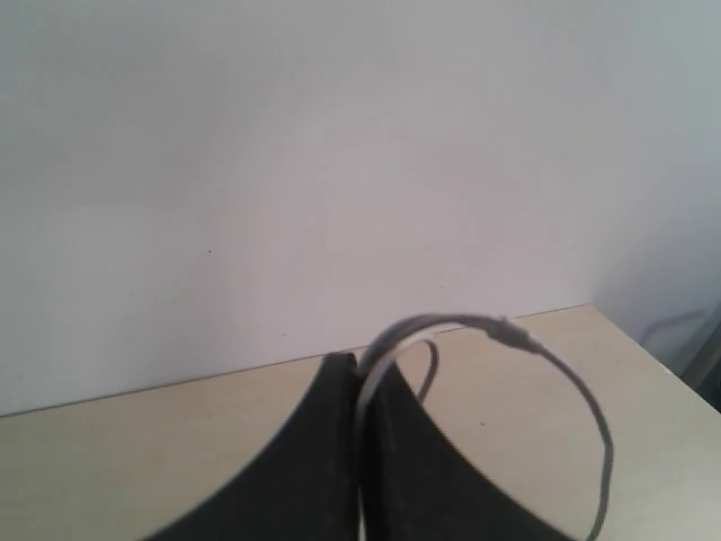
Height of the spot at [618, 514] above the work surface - 0 centimetres
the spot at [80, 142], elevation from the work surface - 27 centimetres
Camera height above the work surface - 46 centimetres
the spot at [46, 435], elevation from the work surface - 0 centimetres
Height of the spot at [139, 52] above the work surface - 34 centimetres
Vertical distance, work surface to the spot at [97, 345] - 7 centimetres
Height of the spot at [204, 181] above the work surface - 24 centimetres
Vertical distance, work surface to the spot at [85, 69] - 32 centimetres
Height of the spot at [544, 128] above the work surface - 30 centimetres
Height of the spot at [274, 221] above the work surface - 19 centimetres
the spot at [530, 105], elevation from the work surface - 32 centimetres
